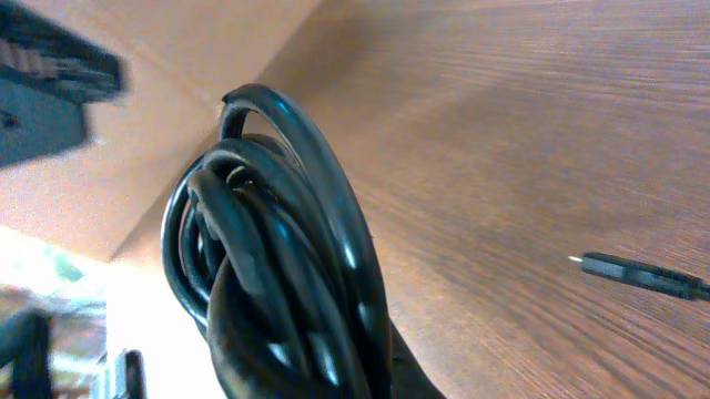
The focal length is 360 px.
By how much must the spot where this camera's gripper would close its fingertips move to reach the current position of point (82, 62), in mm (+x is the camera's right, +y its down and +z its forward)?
(-100, -85, 37)

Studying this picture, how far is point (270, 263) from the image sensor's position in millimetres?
79

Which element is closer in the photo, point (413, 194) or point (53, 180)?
point (413, 194)

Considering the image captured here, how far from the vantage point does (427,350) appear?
0.241m

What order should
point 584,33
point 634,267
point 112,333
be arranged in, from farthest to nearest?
point 112,333 → point 584,33 → point 634,267

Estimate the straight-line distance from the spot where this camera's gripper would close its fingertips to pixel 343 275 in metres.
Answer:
0.028

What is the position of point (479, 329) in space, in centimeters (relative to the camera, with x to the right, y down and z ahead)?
(8.1, 8.4, 22.8)

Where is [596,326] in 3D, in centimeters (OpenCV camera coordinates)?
(13.1, 6.9, 19.2)

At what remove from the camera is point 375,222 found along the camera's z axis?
1.094 ft

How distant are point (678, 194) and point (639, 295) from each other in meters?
0.064

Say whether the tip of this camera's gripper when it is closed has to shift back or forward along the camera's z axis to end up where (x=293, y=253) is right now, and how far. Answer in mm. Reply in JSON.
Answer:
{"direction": "back", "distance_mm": 18}

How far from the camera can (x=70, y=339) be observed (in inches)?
81.09

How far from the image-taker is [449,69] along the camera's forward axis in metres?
0.386

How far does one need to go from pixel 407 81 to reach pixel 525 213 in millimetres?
233

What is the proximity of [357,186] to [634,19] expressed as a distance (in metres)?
0.268

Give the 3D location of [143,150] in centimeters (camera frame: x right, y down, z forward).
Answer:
(-41.7, -9.6, 71.7)

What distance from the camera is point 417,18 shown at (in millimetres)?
489

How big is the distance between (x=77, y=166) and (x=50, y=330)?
46.00 inches

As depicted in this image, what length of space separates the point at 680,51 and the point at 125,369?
618mm

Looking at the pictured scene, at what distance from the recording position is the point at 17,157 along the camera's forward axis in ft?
0.349

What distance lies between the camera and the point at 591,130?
0.252 meters

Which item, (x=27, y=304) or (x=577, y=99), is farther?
(x=27, y=304)

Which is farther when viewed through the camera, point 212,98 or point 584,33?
point 212,98

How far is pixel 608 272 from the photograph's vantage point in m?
0.201

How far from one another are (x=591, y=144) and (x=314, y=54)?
516mm

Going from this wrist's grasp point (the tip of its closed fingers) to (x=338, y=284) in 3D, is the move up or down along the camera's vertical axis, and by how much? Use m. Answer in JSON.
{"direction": "up", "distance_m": 0.017}

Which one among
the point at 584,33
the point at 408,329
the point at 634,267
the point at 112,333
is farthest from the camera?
the point at 112,333
